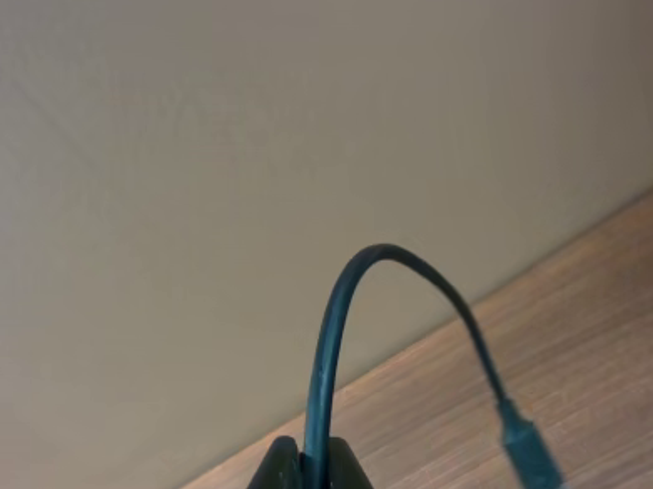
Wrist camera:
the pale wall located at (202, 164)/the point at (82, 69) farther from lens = pale wall located at (202, 164)
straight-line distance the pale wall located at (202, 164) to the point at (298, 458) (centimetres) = 39.7
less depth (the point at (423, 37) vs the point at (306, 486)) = point at (306, 486)
